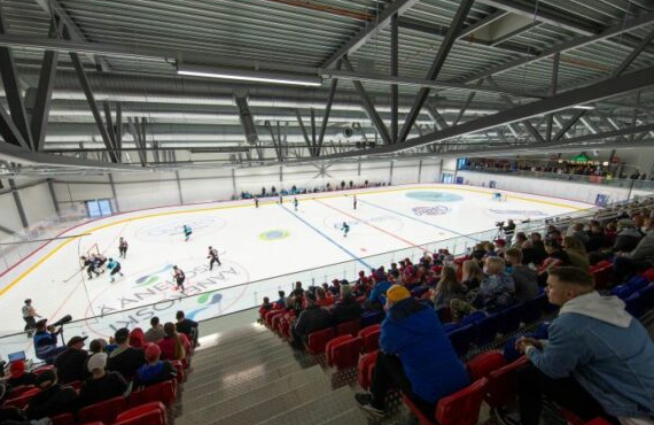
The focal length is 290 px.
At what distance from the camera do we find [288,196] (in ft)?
91.2

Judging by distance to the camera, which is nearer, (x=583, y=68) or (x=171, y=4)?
(x=171, y=4)

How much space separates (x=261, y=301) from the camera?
862cm

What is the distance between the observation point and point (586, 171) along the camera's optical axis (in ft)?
92.2

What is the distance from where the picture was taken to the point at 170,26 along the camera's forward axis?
4012mm

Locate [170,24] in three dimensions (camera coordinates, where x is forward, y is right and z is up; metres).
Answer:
(3.96, -2.14, 2.54)

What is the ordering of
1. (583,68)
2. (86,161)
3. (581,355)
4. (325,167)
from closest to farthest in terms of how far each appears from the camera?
(581,355)
(86,161)
(583,68)
(325,167)

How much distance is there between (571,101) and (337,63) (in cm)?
338

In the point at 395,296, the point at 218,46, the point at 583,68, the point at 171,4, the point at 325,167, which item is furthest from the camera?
the point at 325,167

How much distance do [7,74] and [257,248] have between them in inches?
473

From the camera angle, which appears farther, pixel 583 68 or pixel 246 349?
pixel 583 68

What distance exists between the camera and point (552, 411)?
216 centimetres

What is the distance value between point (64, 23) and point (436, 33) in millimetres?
5074

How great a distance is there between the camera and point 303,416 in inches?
96.4

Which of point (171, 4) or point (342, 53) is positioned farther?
point (342, 53)

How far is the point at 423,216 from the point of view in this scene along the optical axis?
2059 cm

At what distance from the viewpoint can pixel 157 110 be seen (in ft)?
23.3

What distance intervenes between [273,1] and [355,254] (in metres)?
11.2

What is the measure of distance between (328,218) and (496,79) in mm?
13414

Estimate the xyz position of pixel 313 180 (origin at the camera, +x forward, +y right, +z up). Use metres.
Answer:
(30.52, -1.48, 3.22)

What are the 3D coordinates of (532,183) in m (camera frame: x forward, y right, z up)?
(26.91, 18.12, 2.53)

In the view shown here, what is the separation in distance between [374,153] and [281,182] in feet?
73.8

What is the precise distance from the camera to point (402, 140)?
5801 mm
